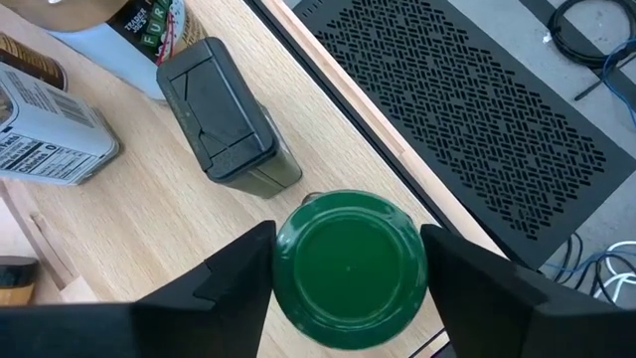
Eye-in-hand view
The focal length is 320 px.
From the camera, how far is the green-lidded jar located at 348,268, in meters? 0.089 m
